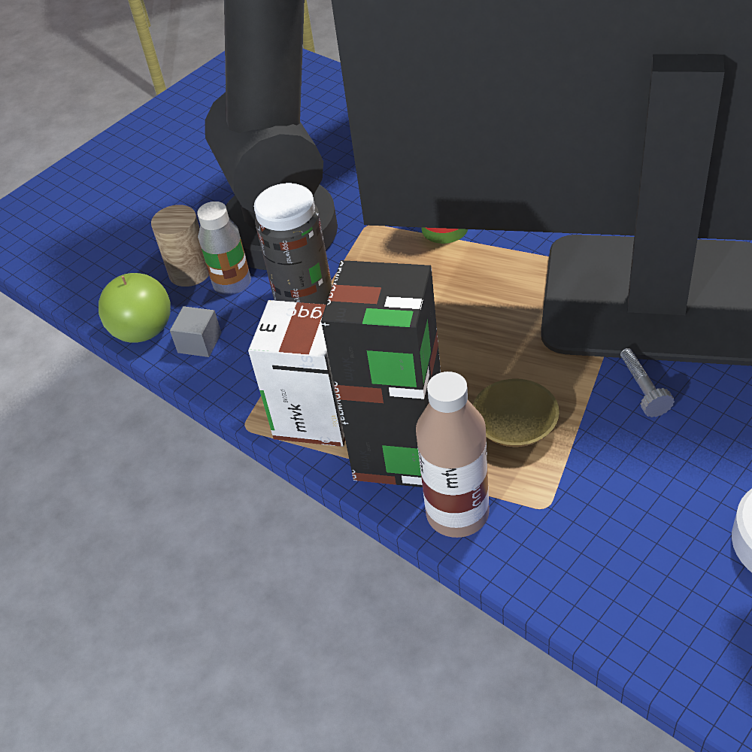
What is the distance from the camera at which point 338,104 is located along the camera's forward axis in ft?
4.41

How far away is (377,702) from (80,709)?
1.426ft

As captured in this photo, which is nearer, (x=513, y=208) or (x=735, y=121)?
(x=735, y=121)

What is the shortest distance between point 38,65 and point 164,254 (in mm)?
1903

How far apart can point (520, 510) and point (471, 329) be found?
8.85 inches

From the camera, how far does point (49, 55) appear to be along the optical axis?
9.151ft

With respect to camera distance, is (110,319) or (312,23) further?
(312,23)

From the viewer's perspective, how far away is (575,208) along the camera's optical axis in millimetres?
981

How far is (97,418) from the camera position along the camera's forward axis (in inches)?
74.67

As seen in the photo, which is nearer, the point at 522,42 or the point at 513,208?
the point at 522,42

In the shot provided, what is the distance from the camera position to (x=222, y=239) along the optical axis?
107.2cm

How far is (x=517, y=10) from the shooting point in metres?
0.84

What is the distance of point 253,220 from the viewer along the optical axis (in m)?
1.13

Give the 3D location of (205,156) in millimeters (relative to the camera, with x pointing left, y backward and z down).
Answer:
(212, -1301, -274)

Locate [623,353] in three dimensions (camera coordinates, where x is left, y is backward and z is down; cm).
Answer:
(-23.4, -98.6, -2.2)

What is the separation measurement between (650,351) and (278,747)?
809mm

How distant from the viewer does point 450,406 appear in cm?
78.1
